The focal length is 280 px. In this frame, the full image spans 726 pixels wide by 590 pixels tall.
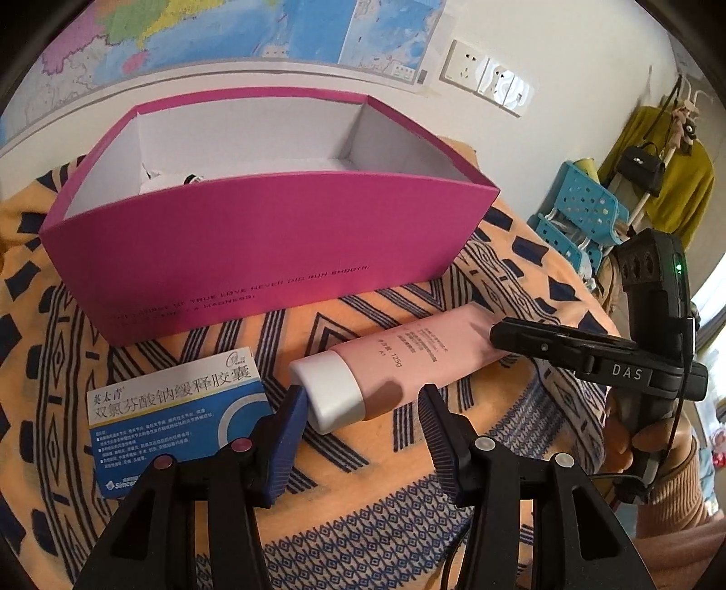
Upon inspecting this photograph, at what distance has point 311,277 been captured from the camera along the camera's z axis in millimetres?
176

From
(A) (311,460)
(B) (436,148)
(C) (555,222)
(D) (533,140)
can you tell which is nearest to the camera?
(A) (311,460)

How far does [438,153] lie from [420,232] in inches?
4.09

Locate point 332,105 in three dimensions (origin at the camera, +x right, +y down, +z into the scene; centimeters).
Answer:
(-3.9, -26.6, 27.1)

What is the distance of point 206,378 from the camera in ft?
0.40

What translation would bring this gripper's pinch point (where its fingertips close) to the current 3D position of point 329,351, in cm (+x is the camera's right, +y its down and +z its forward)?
(-1.8, -1.9, 1.2)

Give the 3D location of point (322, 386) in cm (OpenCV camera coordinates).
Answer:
(-1.9, 3.1, 12.5)

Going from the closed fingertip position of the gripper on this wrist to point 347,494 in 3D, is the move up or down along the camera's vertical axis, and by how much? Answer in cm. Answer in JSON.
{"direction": "down", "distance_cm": 6.0}

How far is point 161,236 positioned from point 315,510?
0.506 ft

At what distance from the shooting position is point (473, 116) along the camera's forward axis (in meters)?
0.40

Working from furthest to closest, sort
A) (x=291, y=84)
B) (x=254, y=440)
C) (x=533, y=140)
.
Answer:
1. (x=533, y=140)
2. (x=291, y=84)
3. (x=254, y=440)

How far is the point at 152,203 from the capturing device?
0.272 feet

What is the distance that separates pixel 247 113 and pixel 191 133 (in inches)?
2.72

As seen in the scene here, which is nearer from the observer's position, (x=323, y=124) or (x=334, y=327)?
(x=334, y=327)

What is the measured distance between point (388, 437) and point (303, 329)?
90 mm

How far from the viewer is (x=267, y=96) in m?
0.23

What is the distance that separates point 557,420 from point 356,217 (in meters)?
0.23

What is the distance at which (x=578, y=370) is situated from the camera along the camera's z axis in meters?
0.12

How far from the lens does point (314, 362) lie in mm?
134

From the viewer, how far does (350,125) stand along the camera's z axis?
306mm

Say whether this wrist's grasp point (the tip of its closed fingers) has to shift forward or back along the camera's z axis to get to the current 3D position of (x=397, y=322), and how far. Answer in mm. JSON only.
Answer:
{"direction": "forward", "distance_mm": 83}

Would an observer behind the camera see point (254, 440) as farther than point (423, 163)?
No

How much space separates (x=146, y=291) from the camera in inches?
4.60

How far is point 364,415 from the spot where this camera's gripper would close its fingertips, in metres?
0.01

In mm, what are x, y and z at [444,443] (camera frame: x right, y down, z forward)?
(25, 38, 78)

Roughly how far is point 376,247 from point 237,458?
0.491ft
